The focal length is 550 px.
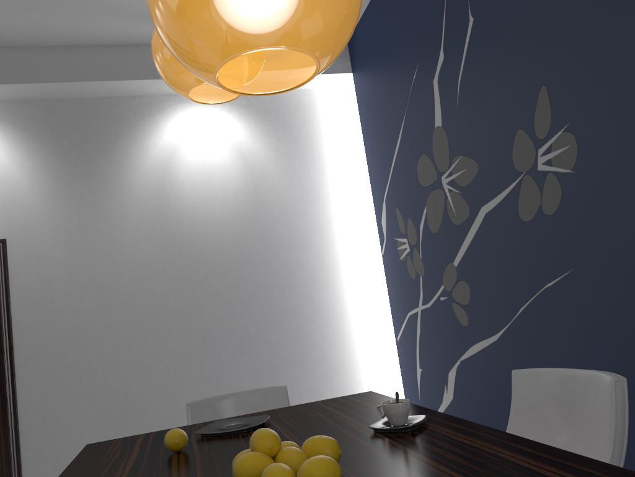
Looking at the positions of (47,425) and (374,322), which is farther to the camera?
(374,322)

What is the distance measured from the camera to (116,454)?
1.76 m

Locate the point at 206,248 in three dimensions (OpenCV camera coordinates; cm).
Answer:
(-94, 8, 466)

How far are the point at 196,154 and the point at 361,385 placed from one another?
8.07 feet

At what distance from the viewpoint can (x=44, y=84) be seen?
431 centimetres

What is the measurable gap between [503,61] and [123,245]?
3208mm

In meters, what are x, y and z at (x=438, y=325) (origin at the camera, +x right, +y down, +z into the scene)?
(0.84, 0.60, 3.79)

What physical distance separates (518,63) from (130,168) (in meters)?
3.23

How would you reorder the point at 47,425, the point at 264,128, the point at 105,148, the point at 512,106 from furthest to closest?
the point at 264,128 → the point at 105,148 → the point at 47,425 → the point at 512,106

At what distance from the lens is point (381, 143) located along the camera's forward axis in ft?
14.6

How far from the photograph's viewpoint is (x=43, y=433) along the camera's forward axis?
4149 millimetres

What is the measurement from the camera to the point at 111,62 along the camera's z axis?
175 inches

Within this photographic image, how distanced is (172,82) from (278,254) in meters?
3.18

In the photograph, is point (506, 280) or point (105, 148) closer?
point (506, 280)

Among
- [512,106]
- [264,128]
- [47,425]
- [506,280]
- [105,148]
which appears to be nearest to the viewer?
[512,106]

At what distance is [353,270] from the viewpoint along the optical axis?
493 cm

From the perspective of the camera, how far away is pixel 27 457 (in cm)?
410

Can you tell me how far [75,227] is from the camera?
14.6 ft

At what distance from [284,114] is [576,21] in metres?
3.09

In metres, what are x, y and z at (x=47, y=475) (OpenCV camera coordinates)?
(-2.02, 1.77, 4.11)

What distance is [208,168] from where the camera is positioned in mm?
4783

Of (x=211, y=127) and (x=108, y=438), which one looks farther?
(x=211, y=127)

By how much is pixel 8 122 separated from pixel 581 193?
4267 millimetres
